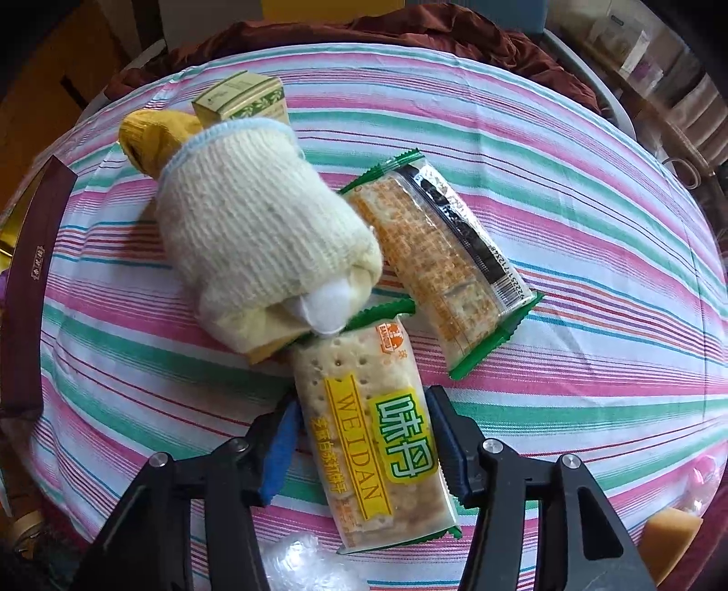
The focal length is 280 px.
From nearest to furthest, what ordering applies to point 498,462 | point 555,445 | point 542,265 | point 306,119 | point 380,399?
1. point 498,462
2. point 380,399
3. point 555,445
4. point 542,265
5. point 306,119

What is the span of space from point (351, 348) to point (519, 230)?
0.14 meters

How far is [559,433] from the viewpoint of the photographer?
129mm

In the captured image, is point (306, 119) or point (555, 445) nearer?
point (555, 445)

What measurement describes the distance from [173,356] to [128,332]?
0.05 meters

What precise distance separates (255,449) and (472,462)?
2.48 inches

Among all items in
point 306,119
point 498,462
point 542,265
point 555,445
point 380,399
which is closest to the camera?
point 498,462

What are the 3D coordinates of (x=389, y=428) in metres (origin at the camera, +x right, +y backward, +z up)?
(0.010, -0.095, -0.039)

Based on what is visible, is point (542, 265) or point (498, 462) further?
point (542, 265)

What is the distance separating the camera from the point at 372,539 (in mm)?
87

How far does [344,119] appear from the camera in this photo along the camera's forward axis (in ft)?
0.59

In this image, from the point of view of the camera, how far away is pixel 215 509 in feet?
0.15

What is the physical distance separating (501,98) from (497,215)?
0.561 feet

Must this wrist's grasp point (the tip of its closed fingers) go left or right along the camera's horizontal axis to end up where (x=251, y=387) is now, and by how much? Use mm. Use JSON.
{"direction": "left", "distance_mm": 59}

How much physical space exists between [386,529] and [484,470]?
2.04 inches

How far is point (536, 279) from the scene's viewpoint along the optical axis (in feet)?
0.49

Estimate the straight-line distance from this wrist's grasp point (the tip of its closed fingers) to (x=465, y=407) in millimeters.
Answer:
54

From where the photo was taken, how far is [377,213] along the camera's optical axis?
0.416 feet

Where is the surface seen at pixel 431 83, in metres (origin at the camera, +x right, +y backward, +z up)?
(0.067, -0.194, 0.228)

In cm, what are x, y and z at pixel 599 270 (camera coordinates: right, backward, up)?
(17.8, -15.2, 3.6)

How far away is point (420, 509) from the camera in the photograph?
0.09 metres

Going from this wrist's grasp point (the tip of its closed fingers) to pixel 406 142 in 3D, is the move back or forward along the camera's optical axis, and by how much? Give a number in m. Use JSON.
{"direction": "forward", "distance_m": 0.043}

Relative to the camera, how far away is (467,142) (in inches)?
6.87

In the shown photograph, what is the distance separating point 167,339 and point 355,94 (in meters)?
0.24

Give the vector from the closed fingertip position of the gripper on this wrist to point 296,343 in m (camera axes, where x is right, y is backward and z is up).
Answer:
(-0.027, 0.019, 0.026)

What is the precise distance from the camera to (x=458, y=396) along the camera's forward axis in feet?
0.44

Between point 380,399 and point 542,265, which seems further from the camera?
point 542,265
